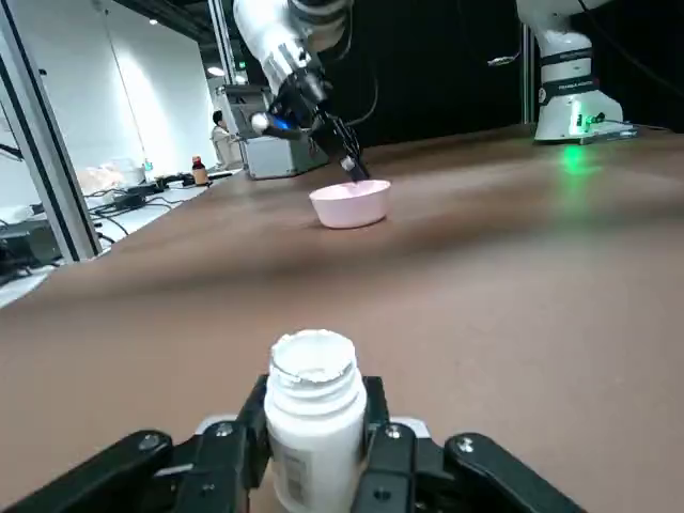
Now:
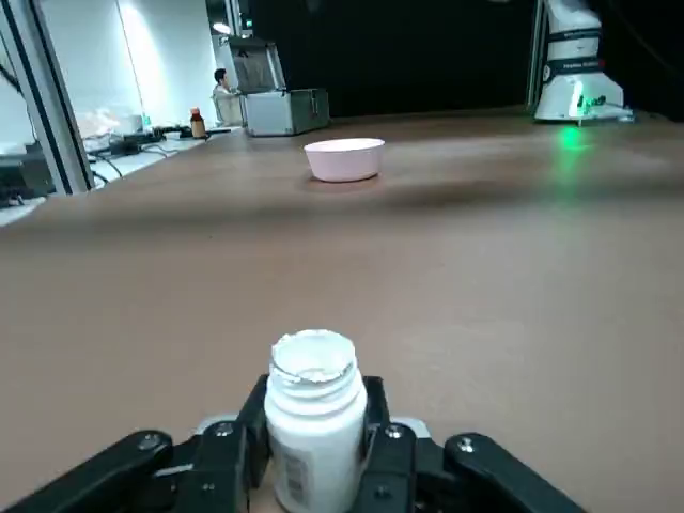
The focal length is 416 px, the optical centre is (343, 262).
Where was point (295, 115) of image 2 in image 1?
[296, 157]
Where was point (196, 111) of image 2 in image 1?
[197, 159]
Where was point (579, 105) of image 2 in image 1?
[579, 123]
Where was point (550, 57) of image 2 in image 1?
[544, 79]
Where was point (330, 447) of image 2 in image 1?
moved
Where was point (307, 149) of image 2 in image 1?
[312, 197]
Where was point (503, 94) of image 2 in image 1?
[499, 116]
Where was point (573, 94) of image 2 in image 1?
[571, 114]
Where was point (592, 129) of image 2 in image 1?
[595, 147]
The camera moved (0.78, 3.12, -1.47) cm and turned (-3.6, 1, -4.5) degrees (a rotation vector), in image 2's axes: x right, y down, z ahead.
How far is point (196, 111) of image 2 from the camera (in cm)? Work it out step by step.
Match in image 1: (197, 159)
Lens distortion: small
With the camera's turn undone = (197, 159) rotated by (3.6, -1, 4.5) degrees = (196, 118)
Parallax in y = 118 - 111 = 7 px, too small to triangulate
Depth by eye ≈ 138.7 cm
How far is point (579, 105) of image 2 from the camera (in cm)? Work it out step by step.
Match in image 1: (579, 123)
Lens distortion: small
With the camera's turn undone = (579, 123) rotated by (3.6, -1, 4.5) degrees = (586, 114)
Parallax in y = 114 - 105 = 9 px, too small to triangulate
Depth by eye ≈ 100.1 cm
